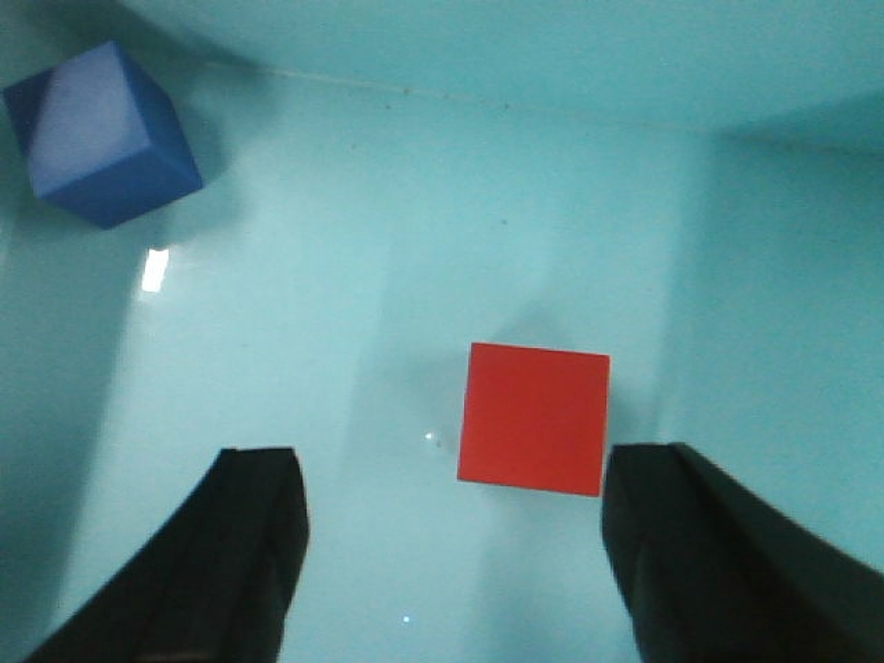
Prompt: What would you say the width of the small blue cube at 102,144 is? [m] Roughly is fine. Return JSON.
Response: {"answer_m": 0.05}

